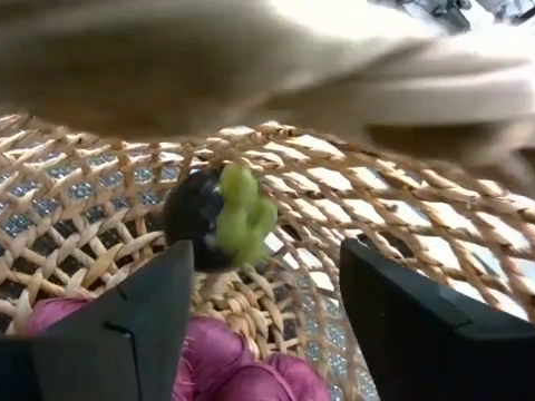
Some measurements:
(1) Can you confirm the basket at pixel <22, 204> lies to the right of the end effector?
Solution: No
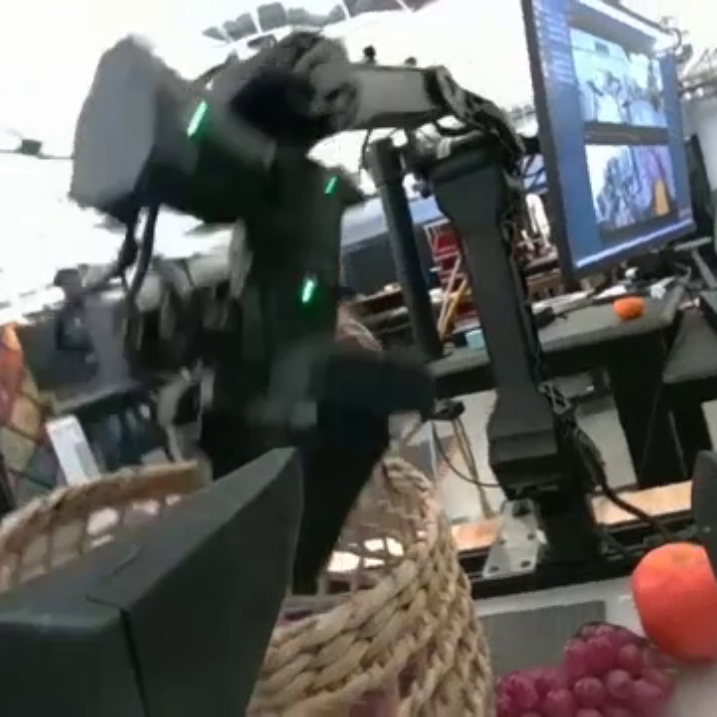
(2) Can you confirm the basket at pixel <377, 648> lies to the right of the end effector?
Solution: No
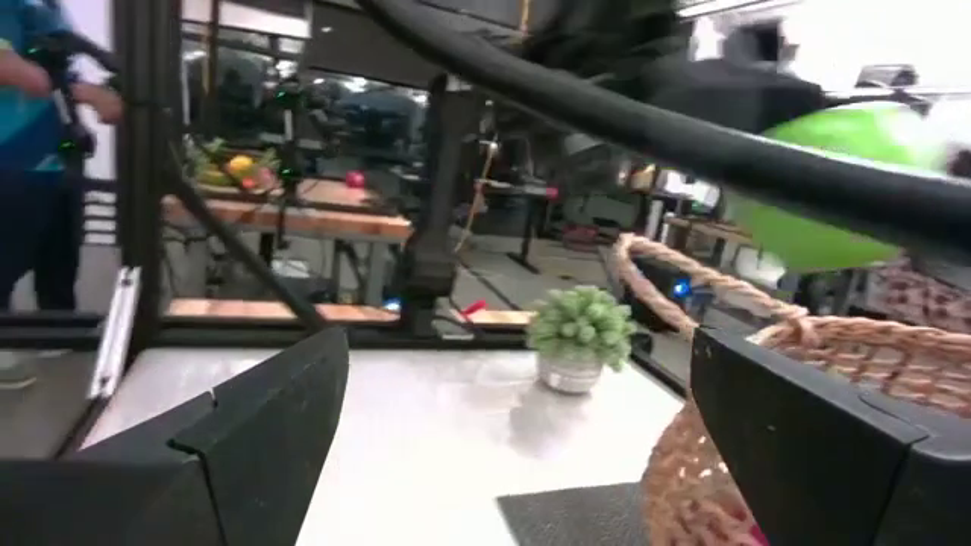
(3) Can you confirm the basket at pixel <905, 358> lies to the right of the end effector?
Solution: Yes
